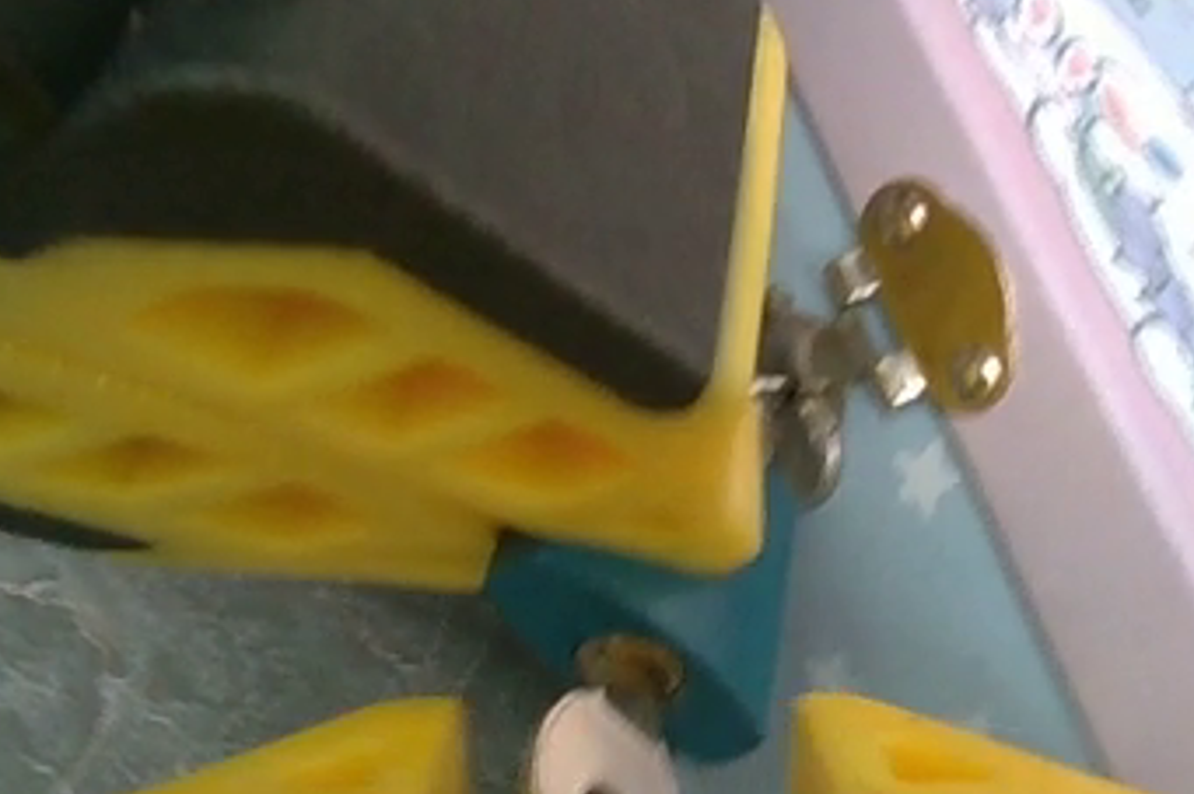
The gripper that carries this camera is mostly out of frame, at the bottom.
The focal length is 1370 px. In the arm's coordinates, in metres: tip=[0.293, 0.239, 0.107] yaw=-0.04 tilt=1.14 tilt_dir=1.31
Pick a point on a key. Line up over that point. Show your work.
Key: at (586, 767)
Going straight down, the gripper lands at: (624, 768)
Gap right in the picture ≈ -0.003 m
Gap up in the picture ≈ -0.001 m
Picture right, in the arm's axes = (cos(yaw), sin(yaw)) = (cos(-0.04), sin(-0.04)) = (0.999, -0.040)
Picture up, in the arm's axes = (-sin(yaw), cos(yaw)) = (0.040, 0.999)
Move = gap right × picture right + gap up × picture up = -0.003 × (0.999, -0.040) + (-0.001) × (0.040, 0.999) = (-0.003, -0.001) m
Goal = tip + move = (0.293, 0.239) + (-0.003, -0.001) = (0.290, 0.238) m
Distance to move = √((-0.003)² + (-0.001)²) = 0.003 m
Already lined up (within 0.02 m)? 0.003 < 0.02, so yes
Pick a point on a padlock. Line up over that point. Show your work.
Padlock: at (681, 652)
Going straight down, the gripper lands at: (624, 768)
Gap right in the picture ≈ 0.003 m
Gap up in the picture ≈ 0.007 m
Picture right, in the arm's axes = (cos(yaw), sin(yaw)) = (cos(-0.04), sin(-0.04)) = (0.999, -0.040)
Picture up, in the arm's axes = (-sin(yaw), cos(yaw)) = (0.040, 0.999)
Move = gap right × picture right + gap up × picture up = 0.003 × (0.999, -0.040) + 0.007 × (0.040, 0.999) = (0.003, 0.007) m
Goal = tip + move = (0.293, 0.239) + (0.003, 0.007) = (0.296, 0.246) m
Distance to move = √(0.003² + 0.007²) = 0.008 m
Already lined up (within 0.02 m)? 0.008 < 0.02, so yes
